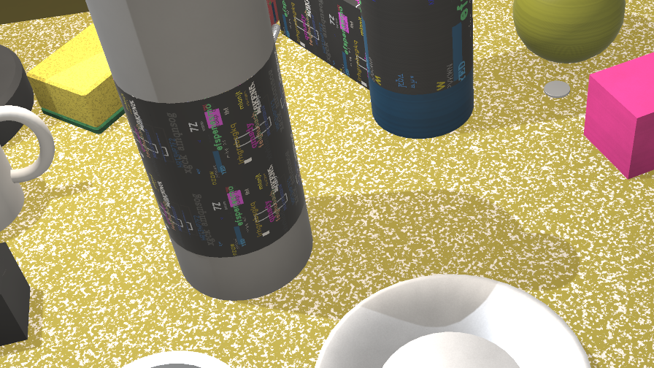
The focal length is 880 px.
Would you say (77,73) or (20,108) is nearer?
(20,108)

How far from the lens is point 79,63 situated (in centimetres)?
68.7

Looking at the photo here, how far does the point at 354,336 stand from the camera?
497 mm

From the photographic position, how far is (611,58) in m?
0.674

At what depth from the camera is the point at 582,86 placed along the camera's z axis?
65.4cm

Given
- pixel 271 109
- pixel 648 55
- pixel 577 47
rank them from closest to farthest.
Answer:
pixel 271 109 < pixel 648 55 < pixel 577 47

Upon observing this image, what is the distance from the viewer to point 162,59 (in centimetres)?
42.1

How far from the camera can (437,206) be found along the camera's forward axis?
1.910 ft

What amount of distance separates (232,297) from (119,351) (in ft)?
0.243

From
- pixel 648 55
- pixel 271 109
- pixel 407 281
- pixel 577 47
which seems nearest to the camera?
pixel 271 109

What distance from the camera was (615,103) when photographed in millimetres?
561

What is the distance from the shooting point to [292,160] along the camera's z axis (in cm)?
51.1

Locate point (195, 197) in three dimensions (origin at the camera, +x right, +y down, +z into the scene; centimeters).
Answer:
(-7.2, 0.7, 48.5)

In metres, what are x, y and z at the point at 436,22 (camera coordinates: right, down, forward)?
(0.070, -0.104, 0.568)

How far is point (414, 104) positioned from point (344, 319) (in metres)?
0.180

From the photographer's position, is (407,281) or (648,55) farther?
(648,55)

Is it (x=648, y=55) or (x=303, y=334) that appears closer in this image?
(x=303, y=334)

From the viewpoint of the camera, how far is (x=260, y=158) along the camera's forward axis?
0.479m

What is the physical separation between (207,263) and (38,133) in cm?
16.7

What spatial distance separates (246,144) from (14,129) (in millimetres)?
301

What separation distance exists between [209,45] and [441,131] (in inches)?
9.93

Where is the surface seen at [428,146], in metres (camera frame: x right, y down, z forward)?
(0.072, -0.027, 0.627)

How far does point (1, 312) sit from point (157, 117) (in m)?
0.169
